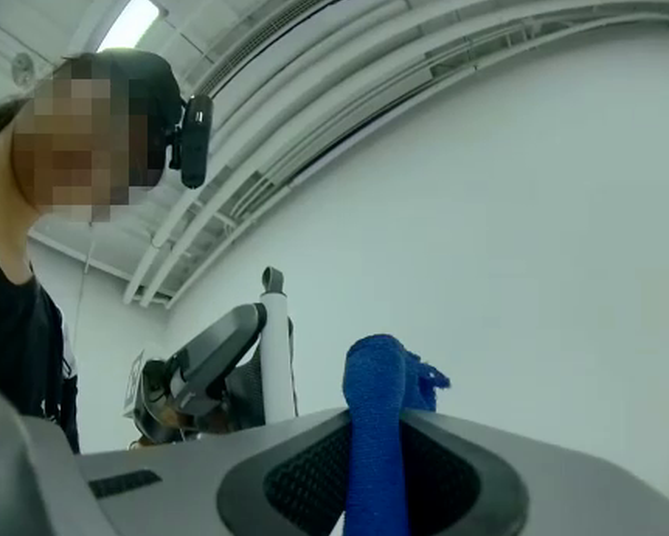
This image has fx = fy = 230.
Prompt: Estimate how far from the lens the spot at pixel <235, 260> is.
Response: 1843 mm, roughly.

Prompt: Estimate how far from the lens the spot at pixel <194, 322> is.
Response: 1915 mm, roughly.

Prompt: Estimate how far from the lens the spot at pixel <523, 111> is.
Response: 832 mm, roughly.

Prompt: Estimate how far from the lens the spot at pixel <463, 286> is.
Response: 704 mm, roughly.

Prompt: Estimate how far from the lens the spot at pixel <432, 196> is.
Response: 946 mm, roughly.

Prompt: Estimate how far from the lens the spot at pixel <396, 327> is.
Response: 796 mm, roughly.

